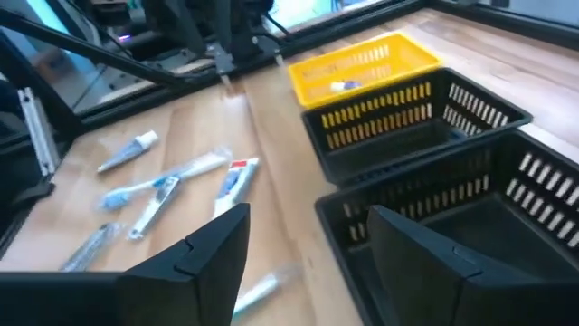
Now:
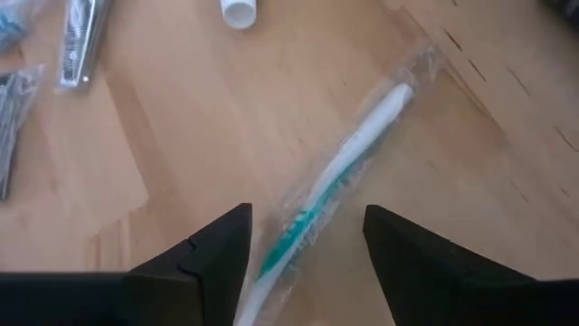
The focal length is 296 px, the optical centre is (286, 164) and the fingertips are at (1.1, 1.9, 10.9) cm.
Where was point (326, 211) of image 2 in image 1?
out of view
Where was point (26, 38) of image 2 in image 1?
[125, 206]
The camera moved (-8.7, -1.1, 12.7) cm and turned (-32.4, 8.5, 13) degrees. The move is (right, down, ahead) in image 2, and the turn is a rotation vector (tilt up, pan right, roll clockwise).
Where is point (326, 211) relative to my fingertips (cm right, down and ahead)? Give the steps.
In image 1: out of view, so can't triangulate
Depth ≈ 11.5 cm
Right of the camera = (x - centre x) * depth / focal length = (326 - 286) * 11.5 / 296 = 1.6 cm
Down from the camera = (y - centre y) * depth / focal length = (211 - 164) * 11.5 / 296 = 1.8 cm
Offset = (right, down, depth) - fingertips = (1.6, 1.8, 11.5) - (1.1, 1.9, 10.9) = (0.5, -0.1, 0.6) cm
Between the fingers? maybe
